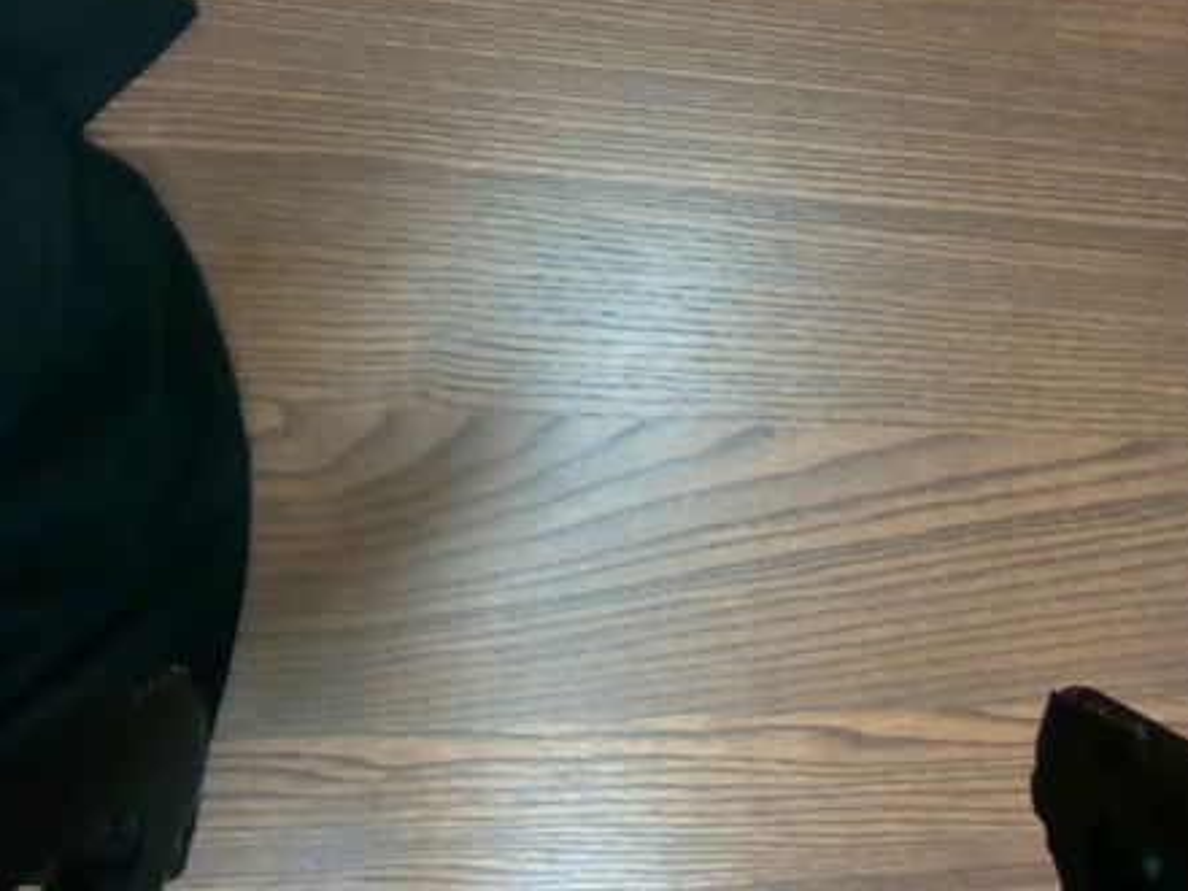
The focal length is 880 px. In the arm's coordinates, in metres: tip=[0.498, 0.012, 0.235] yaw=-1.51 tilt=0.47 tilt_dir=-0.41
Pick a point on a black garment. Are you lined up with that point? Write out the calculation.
Black garment: at (9, 495)
Where the gripper would land: (476, 472)
Error right in the image ≈ -0.154 m
Error up in the image ≈ -0.005 m
Image right, in the arm's axes = (cos(yaw), sin(yaw)) = (cos(-1.51), sin(-1.51)) = (0.061, -0.998)
Image up, in the arm's axes = (-sin(yaw), cos(yaw)) = (0.998, 0.061)
Move = error right × image right + error up × image up = -0.154 × (0.061, -0.998) + (-0.005) × (0.998, 0.061) = (-0.014, 0.153) m
New position = tip + move = (0.498, 0.012) + (-0.014, 0.153) = (0.484, 0.165) m
Distance to move = √((-0.014)² + 0.153²) = 0.154 m
Lined up (within 0.02 m)? 0.154 ≥ 0.02, so no
